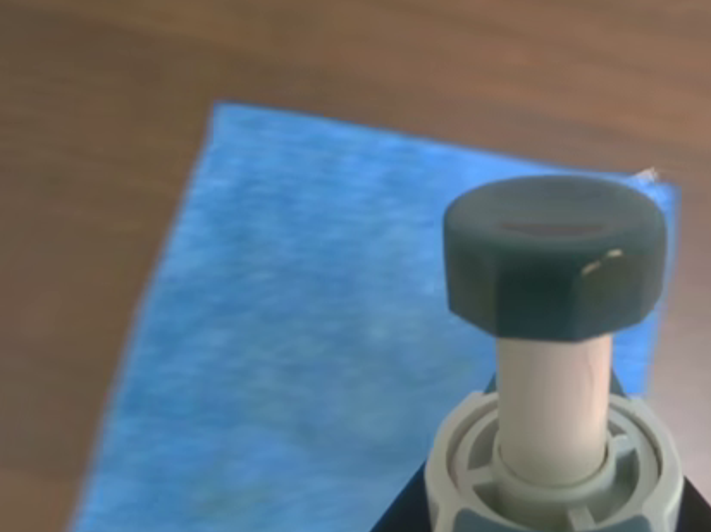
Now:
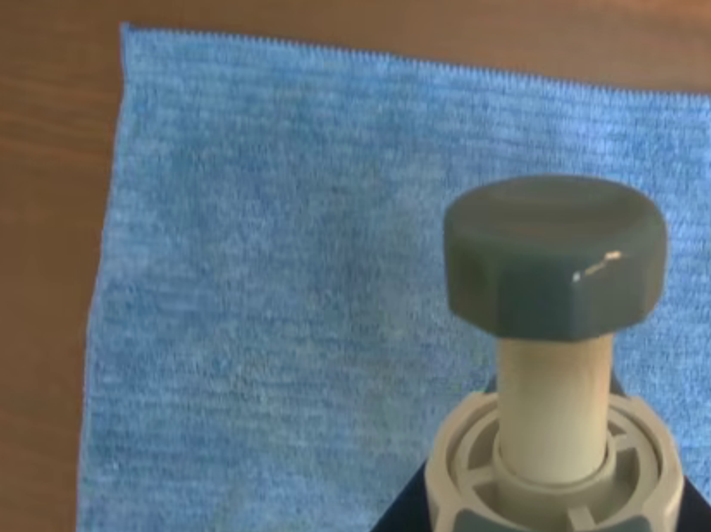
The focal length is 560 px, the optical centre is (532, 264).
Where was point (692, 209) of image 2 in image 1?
hidden
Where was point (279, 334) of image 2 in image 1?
[287, 326]
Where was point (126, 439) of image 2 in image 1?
[148, 400]
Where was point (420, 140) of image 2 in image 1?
[414, 191]
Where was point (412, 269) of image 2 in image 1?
[396, 284]
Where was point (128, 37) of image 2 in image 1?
[217, 108]
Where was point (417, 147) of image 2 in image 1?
[411, 196]
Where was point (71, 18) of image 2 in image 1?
[181, 94]
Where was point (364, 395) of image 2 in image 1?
[346, 380]
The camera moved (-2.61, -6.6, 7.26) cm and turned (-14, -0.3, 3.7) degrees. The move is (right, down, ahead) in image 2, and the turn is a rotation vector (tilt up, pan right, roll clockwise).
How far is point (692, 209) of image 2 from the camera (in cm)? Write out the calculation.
Match in image 1: hidden, so can't triangulate
Depth by eye ≈ 25.9 cm
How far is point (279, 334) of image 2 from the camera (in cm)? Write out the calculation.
Match in image 1: (287, 326)
Lens distortion: small
Corrected for the turn = (287, 326) rotated by (14, 0.3, -3.7) degrees = (291, 204)
Disparity in y = 204 − 334 = -130 px
Pixels from centre = 204 − 264 = -60 px
Depth = (focal length × move down − pixels from centre × move ahead) / disparity = (560 × (-6.6) − (-60) × 7.26) / (-130) = (-3696 − (-435.6)) / (-130) = -3260.4 / (-130) = 25.1 cm
